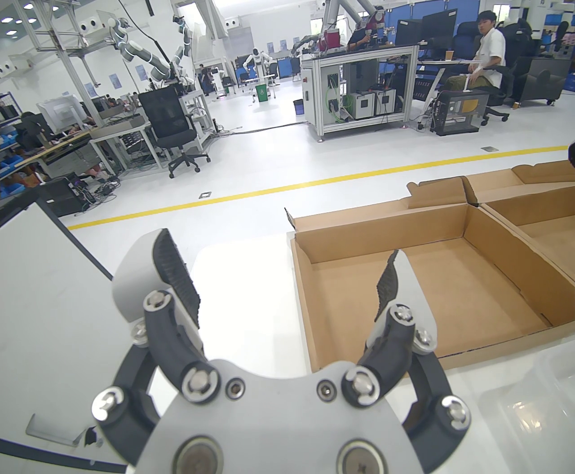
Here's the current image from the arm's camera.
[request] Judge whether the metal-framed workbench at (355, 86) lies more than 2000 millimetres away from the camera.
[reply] Yes.
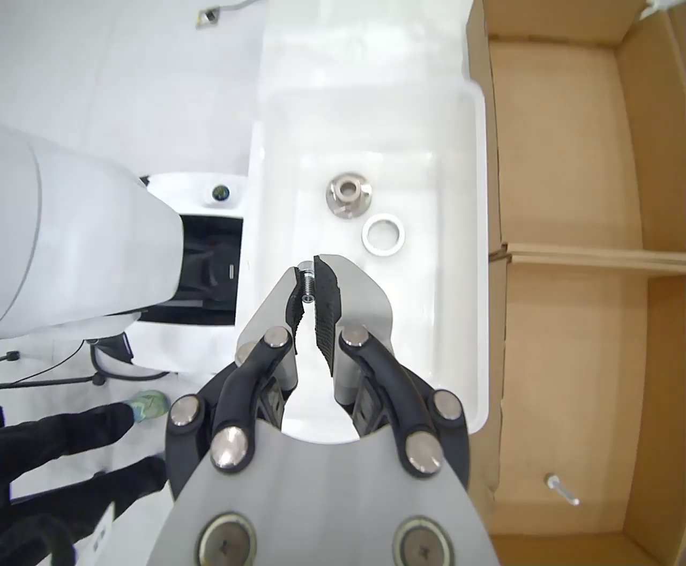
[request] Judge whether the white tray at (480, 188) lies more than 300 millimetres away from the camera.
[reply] No.
